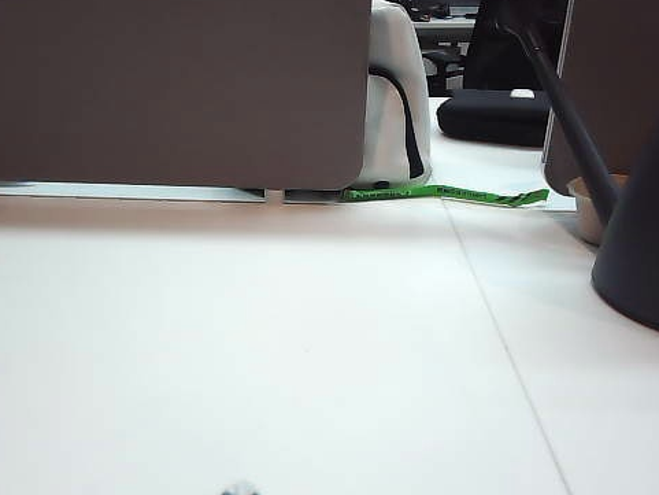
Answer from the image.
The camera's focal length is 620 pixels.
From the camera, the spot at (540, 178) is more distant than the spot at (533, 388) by 44.7 cm.
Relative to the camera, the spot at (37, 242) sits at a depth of 61.7 cm.
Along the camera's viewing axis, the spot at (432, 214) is 72.4 cm out.
